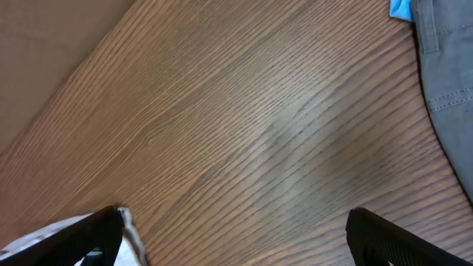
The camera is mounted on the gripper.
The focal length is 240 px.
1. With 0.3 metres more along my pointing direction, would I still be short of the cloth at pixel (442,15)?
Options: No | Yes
No
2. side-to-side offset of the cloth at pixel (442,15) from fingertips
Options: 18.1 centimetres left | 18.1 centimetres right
18.1 centimetres right
